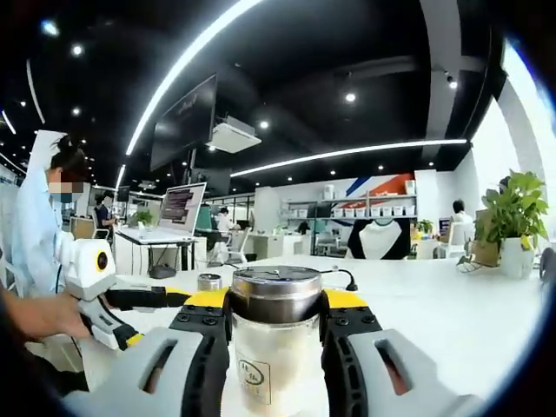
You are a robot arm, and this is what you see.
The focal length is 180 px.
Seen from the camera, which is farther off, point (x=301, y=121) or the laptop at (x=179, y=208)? point (x=301, y=121)
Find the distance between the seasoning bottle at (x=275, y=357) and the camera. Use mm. about 79 mm
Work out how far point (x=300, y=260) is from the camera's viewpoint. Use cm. about 100.7 cm
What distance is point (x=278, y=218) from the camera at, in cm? about 610.6 cm
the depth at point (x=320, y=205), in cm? about 396.2 cm
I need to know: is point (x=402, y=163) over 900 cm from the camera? no
